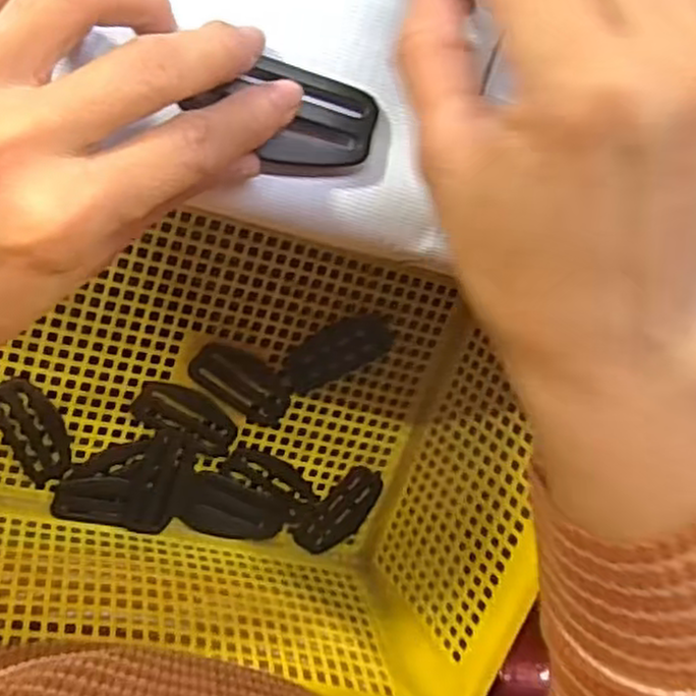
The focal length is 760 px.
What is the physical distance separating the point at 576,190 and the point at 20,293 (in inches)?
4.93

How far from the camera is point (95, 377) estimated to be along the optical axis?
0.38m

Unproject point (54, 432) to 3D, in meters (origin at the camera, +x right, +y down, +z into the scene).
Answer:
(-0.153, 0.044, 0.381)

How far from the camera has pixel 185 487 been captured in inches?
16.32

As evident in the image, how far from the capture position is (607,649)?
256mm

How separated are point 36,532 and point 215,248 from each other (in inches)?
6.79

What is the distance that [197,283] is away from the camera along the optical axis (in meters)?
0.38

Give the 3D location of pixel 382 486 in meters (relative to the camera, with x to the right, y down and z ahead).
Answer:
(0.017, 0.080, 0.463)

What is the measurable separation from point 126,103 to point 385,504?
0.35 meters

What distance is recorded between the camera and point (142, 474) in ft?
1.33

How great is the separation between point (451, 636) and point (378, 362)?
14.4 centimetres

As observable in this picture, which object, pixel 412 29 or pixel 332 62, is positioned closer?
pixel 412 29

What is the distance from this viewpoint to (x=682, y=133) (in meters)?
0.16

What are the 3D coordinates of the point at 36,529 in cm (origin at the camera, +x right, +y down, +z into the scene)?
(-16.1, 9.3, 38.2)

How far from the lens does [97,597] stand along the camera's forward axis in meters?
0.36

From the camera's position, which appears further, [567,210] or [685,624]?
[685,624]

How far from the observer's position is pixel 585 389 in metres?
0.19

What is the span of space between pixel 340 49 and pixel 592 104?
3.48 inches

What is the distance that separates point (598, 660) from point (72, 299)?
10.32 inches

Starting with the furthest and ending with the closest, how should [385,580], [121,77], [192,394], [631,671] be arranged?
[385,580] > [192,394] > [631,671] > [121,77]

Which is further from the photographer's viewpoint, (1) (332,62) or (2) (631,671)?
(2) (631,671)

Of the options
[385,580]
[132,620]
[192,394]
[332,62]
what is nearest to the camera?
[332,62]

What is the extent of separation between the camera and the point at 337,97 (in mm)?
218
